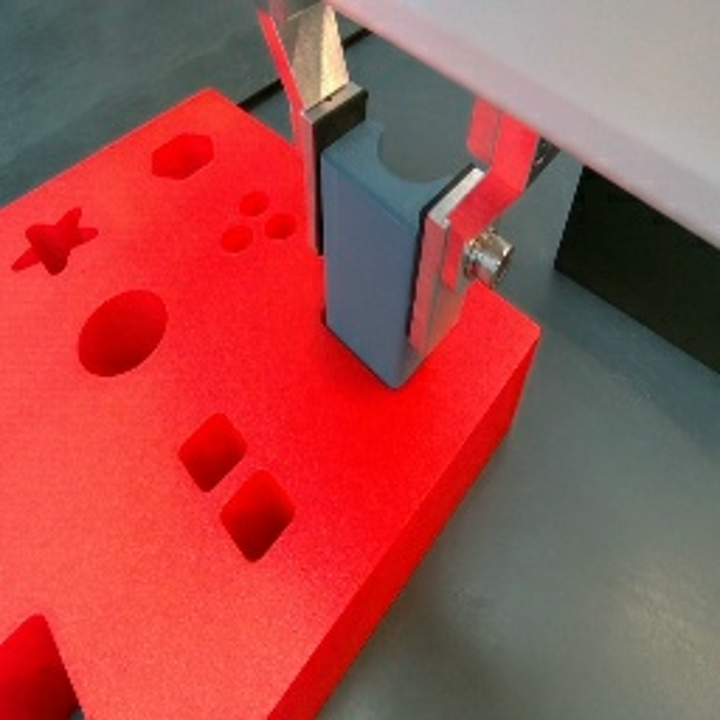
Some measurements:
Operator: Does the gap between the lens and the spot at pixel [80, 212] exceed 10 centimetres?
Robot: yes
Operator: What depth does the camera see the spot at pixel [606, 510] at? Don't use digits.
Robot: nineteen centimetres
Operator: How much distance separates the camera from the spot at pixel [49, 631]? Don't use digits.
Robot: thirteen centimetres
Operator: Identify the one closer to the camera: the spot at pixel [347, 279] or the spot at pixel [696, 201].
Robot: the spot at pixel [696, 201]
Operator: How far is the spot at pixel [46, 482] from me, looking through this camera? Don't use digits.
Robot: fifteen centimetres
